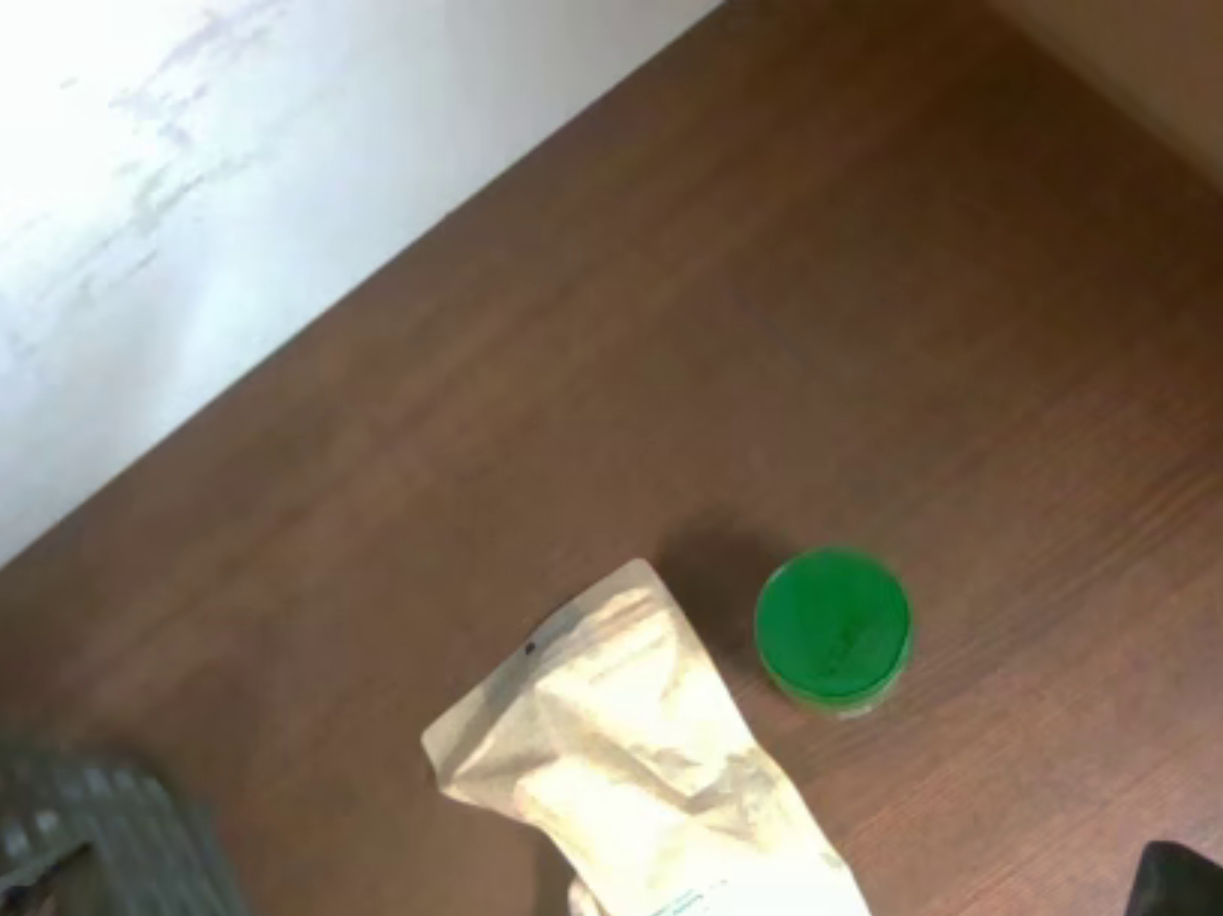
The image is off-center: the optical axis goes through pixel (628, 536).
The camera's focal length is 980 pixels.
Query: Measured from the camera, what are the coordinates of the white pouch along x right, y down, z forward? Please use centimeters.
Result: (-1.7, 9.8, 47.1)
Query: Where would the green-lidded jar be in the camera's coordinate system (x right, y down, z forward)? Give x, y, z in centimeters.
Result: (8.8, 2.9, 41.6)
